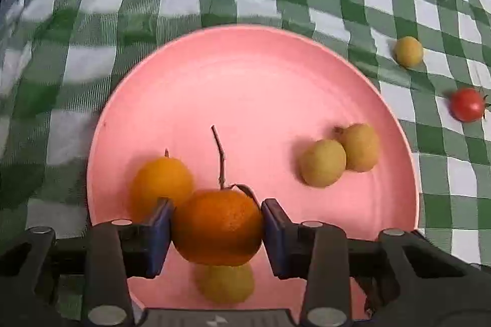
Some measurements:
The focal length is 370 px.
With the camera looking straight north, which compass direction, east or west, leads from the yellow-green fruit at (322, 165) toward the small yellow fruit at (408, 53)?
east
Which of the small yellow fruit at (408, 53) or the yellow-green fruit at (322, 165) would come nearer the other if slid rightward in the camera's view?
the yellow-green fruit
